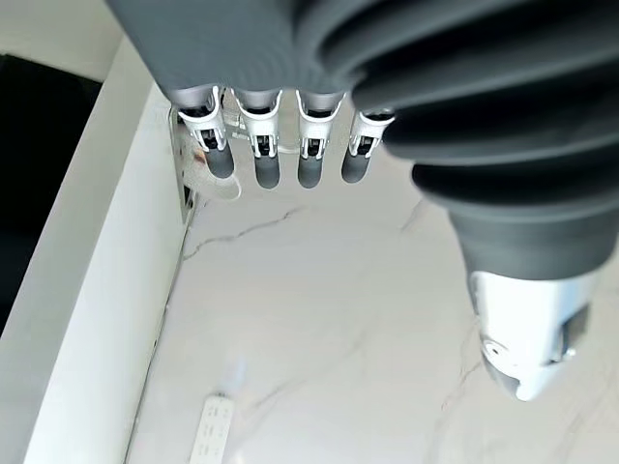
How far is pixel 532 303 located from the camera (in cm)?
10.1

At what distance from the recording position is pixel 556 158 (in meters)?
0.066

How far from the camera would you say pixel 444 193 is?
3.23 inches

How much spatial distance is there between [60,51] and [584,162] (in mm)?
448

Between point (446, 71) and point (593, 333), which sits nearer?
point (446, 71)

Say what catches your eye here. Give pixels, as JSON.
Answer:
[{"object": "white power strip", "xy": [210, 429]}]

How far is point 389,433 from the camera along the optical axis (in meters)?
0.583

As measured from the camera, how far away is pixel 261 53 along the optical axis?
69mm

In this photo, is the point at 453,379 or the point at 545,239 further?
the point at 453,379

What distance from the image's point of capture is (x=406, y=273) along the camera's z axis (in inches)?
27.90

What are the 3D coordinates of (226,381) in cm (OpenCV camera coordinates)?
(-15.6, 23.3, 53.4)

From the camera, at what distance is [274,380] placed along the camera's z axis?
1.826ft

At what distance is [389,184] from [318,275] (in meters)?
0.301

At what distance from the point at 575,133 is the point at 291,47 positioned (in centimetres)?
5.9

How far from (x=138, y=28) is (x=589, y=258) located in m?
0.126

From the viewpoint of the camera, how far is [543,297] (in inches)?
3.83

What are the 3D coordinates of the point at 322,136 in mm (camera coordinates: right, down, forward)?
(3, -54, 146)

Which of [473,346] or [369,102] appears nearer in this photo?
[369,102]
